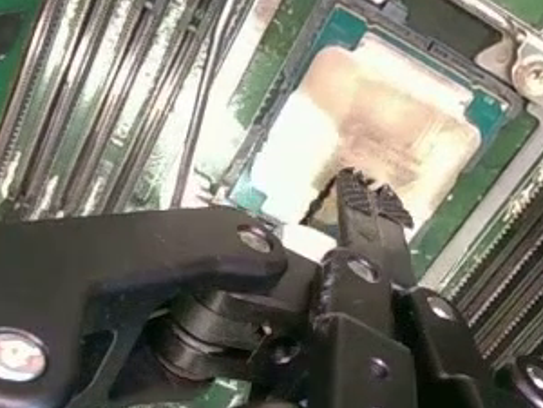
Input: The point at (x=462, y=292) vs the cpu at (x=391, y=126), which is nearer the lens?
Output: the cpu at (x=391, y=126)
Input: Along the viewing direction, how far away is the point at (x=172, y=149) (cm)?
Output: 18 centimeters
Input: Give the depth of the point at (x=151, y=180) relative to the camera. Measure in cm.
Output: 18 centimeters
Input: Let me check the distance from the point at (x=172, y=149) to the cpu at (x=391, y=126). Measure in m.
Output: 0.05 meters
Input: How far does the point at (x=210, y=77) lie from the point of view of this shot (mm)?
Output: 165 millimeters
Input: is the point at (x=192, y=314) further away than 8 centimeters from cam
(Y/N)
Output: Y
